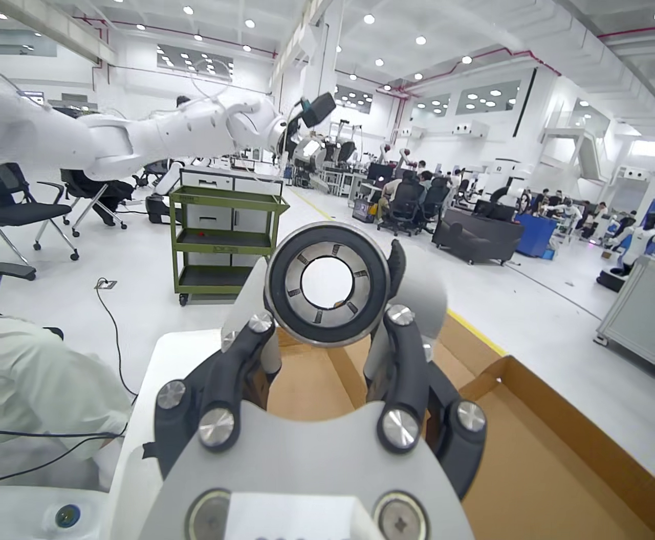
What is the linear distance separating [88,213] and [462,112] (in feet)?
24.080

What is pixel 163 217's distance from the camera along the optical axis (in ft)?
9.488

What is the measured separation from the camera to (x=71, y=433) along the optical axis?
511 millimetres

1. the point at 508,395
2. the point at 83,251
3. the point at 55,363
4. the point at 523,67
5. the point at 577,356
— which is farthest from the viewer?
the point at 523,67

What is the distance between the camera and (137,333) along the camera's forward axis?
134.1 cm

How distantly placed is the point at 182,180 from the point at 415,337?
1890mm

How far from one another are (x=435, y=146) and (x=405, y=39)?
2.492 m

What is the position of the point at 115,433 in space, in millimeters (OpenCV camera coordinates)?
(-527, 454, 589)

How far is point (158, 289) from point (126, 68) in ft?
21.737

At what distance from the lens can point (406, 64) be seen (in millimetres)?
5239

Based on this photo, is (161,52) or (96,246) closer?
(96,246)

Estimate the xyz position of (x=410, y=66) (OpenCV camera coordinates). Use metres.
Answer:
(2.092, -4.385, 5.310)

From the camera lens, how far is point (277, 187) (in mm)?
1766

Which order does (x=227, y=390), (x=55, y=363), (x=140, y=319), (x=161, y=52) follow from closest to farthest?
(x=227, y=390) → (x=55, y=363) → (x=140, y=319) → (x=161, y=52)

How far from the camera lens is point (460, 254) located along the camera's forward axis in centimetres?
332.4

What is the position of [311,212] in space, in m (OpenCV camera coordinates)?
(-0.137, -0.799, 4.210)

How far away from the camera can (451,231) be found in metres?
3.293

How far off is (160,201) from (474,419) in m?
3.374

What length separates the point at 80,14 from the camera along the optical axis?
4.183 m

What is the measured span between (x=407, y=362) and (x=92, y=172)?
2.051 feet

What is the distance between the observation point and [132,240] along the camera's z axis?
2.372 m

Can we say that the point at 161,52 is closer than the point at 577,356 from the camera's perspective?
No

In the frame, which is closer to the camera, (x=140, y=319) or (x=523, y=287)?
(x=140, y=319)
